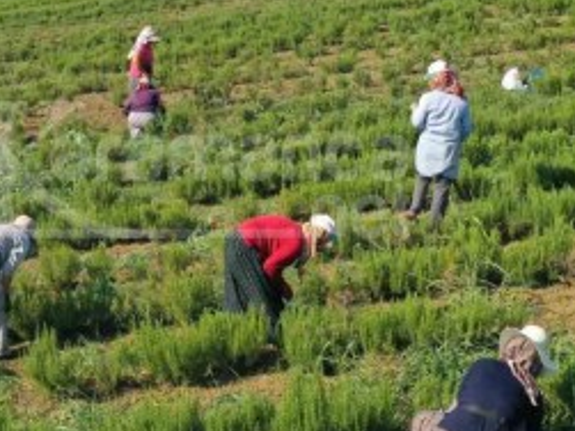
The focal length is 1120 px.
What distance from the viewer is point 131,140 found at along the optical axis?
529 inches

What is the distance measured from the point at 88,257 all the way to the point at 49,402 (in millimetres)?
2612

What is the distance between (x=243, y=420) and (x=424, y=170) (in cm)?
407

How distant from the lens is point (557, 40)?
61.8 ft

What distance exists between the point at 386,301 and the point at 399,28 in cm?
1460

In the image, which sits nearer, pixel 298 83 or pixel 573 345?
pixel 573 345

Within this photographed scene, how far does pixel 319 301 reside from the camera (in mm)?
7607

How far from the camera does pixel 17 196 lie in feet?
36.0

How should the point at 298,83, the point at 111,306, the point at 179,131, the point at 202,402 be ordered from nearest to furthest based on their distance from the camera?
the point at 202,402
the point at 111,306
the point at 179,131
the point at 298,83

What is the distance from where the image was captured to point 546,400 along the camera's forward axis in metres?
5.79

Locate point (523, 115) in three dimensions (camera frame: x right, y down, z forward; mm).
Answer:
(2561, -1095, 12554)

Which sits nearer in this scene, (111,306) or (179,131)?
(111,306)

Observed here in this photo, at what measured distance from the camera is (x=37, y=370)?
252 inches

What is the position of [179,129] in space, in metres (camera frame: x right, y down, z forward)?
(-1.39, -1.11, 14.45)

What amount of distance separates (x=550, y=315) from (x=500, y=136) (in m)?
4.77

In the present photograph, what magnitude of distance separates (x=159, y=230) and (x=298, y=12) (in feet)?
52.3

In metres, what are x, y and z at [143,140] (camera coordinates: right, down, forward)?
(-1.73, -0.89, 13.34)

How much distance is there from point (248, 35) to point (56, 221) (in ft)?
41.5

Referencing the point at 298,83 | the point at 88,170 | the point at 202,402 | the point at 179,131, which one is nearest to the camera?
the point at 202,402

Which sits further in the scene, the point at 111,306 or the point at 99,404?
the point at 111,306

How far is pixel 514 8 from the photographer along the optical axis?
22.4 metres

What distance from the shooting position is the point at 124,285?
836 cm

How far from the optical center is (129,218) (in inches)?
387
